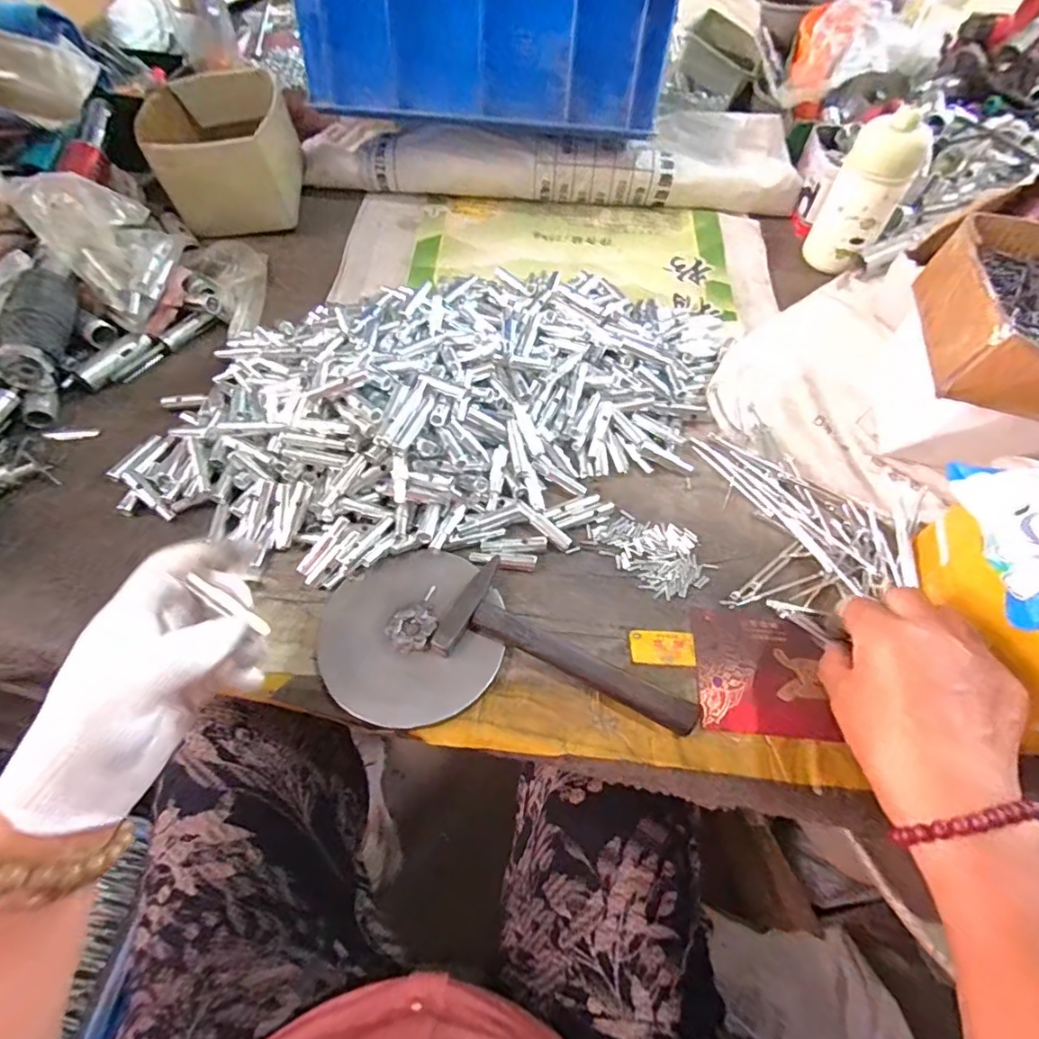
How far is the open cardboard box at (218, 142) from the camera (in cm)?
62.7
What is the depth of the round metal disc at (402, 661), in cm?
37.2
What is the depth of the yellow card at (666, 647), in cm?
38.0
